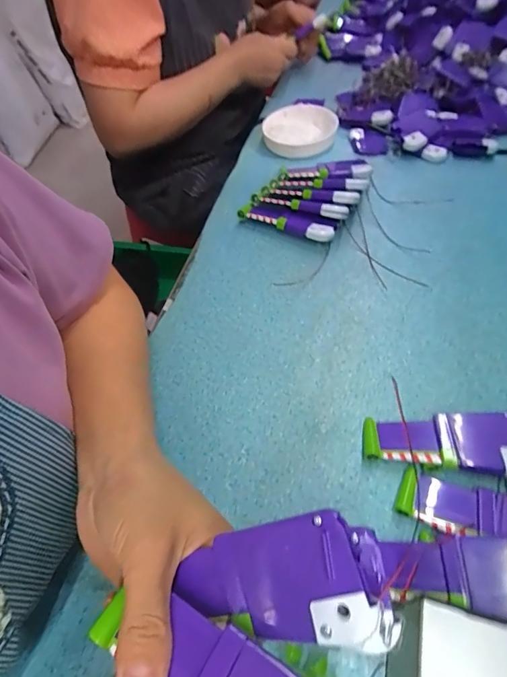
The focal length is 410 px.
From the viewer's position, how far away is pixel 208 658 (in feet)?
0.564

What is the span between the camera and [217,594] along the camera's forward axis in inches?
7.51

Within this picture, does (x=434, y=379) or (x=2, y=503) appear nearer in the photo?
(x=2, y=503)

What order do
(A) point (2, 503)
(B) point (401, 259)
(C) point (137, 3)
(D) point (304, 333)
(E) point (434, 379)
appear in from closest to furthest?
1. (A) point (2, 503)
2. (E) point (434, 379)
3. (D) point (304, 333)
4. (B) point (401, 259)
5. (C) point (137, 3)

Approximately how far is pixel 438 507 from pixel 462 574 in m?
0.046

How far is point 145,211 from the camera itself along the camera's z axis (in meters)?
0.870

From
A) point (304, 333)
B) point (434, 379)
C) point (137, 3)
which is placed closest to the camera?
point (434, 379)

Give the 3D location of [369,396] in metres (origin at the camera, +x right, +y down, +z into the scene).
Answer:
(0.102, 0.050, 0.360)

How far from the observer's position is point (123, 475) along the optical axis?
8.34 inches

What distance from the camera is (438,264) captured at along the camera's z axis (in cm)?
45.1

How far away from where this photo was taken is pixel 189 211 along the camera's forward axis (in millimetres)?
817

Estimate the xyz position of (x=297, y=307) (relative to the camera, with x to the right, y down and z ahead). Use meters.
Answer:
(0.046, -0.032, 0.424)

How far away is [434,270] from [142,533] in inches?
15.53

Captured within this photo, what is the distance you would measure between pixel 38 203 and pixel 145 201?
622mm

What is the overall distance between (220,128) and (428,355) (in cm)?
61.3

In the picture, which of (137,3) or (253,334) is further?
(137,3)

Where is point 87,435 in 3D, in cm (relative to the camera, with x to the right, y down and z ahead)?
(-10.5, 6.1, 25.8)

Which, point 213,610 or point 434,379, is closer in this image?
point 213,610

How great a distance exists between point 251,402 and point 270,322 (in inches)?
3.60

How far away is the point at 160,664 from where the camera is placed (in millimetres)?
168

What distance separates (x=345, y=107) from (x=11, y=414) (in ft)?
2.299

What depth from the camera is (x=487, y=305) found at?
0.419 metres

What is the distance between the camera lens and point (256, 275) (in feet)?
1.499
